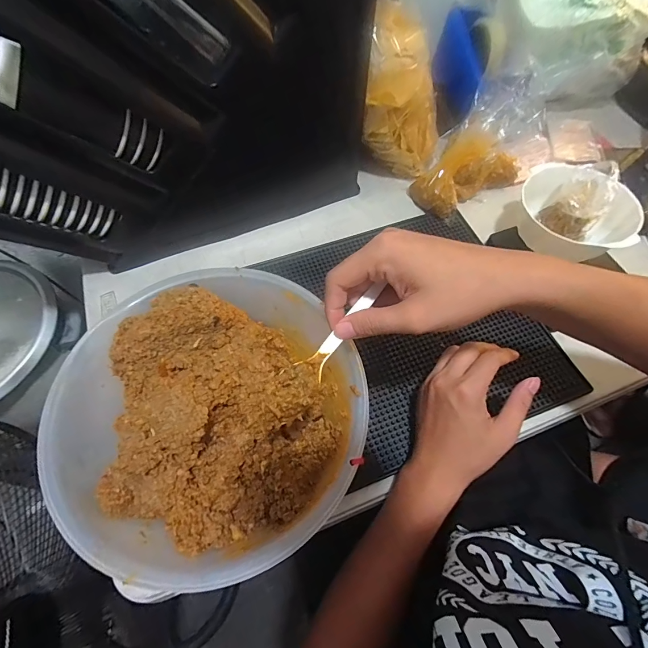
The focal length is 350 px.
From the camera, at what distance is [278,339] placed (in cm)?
37.8

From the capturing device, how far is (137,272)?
18.02 inches

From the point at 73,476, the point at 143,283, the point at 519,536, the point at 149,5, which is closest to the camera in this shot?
the point at 73,476

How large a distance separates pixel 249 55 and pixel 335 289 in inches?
9.54

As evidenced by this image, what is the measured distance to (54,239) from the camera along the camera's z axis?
15.55 inches

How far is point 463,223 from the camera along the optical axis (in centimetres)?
50.2

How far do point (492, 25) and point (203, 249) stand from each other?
0.54m

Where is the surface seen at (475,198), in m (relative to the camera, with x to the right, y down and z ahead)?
(0.226, -0.188, 0.529)

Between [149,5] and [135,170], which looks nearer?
[149,5]

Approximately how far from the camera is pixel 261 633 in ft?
2.78

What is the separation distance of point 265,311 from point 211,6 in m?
0.26

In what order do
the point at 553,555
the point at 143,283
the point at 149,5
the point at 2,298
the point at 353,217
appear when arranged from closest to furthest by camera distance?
the point at 149,5 → the point at 553,555 → the point at 143,283 → the point at 353,217 → the point at 2,298

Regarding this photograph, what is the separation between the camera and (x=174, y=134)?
1.156 ft

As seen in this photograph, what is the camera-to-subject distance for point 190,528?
25.6cm

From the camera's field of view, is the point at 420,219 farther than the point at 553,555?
Yes

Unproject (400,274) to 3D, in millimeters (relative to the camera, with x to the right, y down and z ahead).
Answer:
(50, -33, 234)

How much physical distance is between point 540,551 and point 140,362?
407 mm

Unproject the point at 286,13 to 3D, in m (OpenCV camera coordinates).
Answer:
(-0.032, -0.270, 0.309)

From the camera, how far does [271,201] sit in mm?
501

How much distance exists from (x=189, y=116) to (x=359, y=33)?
0.18m

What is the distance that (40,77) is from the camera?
0.945 feet

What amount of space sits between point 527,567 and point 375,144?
19.98 inches

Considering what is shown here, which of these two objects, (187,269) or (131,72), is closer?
(131,72)
